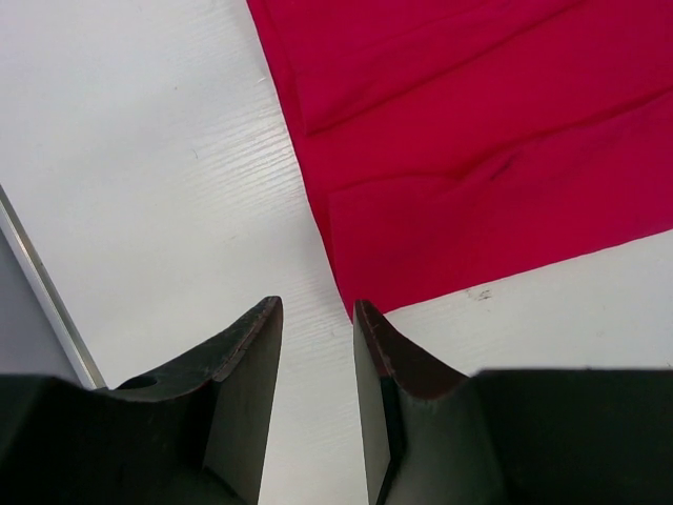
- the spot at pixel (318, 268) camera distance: 0.286 meters
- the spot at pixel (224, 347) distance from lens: 0.096 meters
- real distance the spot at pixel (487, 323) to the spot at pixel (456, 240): 0.066 meters
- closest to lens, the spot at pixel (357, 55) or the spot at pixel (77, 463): the spot at pixel (77, 463)
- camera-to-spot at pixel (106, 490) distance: 0.043 meters
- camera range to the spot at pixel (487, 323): 0.288 meters
